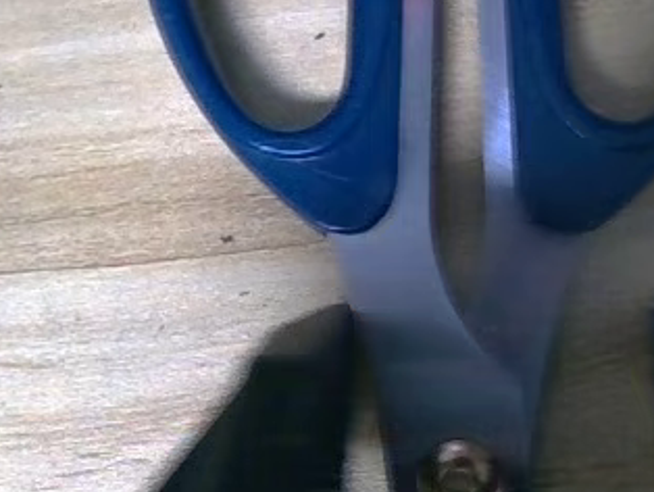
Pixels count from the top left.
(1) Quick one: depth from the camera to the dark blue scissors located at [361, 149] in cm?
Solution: 10.0
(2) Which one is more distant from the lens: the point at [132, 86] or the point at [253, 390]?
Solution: point at [132, 86]
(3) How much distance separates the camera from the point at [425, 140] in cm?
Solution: 9.9
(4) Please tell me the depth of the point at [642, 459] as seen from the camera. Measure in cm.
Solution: 9.4
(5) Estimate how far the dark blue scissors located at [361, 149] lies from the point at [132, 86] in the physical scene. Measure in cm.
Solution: 3.5
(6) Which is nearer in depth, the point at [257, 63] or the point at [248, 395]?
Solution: point at [248, 395]
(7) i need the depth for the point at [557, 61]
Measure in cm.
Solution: 9.7
